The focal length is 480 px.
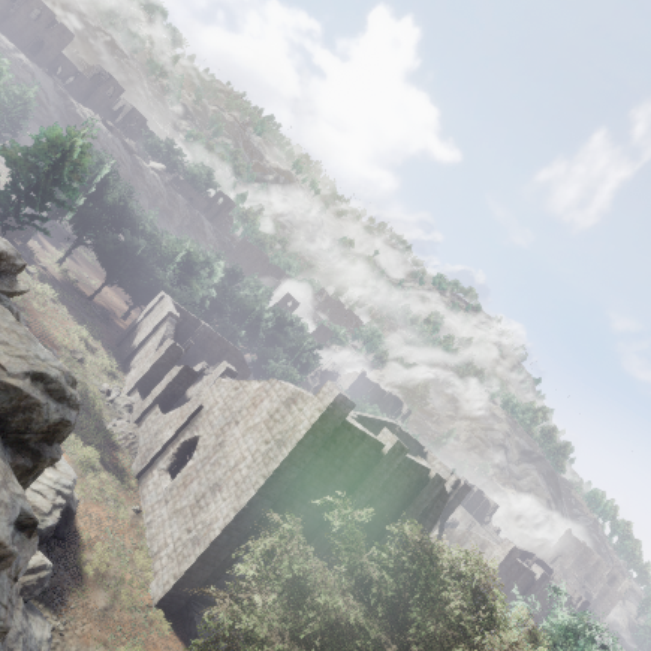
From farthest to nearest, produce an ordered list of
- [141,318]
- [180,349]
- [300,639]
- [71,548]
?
[141,318], [180,349], [71,548], [300,639]

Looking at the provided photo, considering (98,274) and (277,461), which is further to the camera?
(98,274)

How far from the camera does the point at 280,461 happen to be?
878 inches

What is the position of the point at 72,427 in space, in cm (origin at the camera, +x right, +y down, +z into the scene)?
(-528, 214, 1045)

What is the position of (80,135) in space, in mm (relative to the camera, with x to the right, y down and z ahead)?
(-16794, -13105, 33942)

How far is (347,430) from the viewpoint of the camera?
78.0 ft

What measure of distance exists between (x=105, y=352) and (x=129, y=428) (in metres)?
10.5

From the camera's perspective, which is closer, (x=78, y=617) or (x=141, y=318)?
(x=78, y=617)

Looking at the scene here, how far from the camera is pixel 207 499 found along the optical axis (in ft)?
81.3

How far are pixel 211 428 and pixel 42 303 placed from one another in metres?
19.7

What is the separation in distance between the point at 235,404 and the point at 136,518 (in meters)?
7.91

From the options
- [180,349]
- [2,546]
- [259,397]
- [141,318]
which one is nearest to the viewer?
[2,546]

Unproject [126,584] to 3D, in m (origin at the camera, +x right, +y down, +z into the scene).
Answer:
(-8.78, 11.54, 22.08)

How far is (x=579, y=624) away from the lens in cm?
2414

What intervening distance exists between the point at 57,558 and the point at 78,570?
3.41ft

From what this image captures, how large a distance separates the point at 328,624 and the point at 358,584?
2.70m

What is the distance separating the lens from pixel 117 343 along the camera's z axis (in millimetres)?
46905

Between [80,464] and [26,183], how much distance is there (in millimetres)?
20025

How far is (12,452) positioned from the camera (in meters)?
9.24

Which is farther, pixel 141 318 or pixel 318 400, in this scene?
pixel 141 318

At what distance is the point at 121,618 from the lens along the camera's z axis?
20155 mm

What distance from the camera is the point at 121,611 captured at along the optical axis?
20539mm

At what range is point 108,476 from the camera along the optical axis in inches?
1101
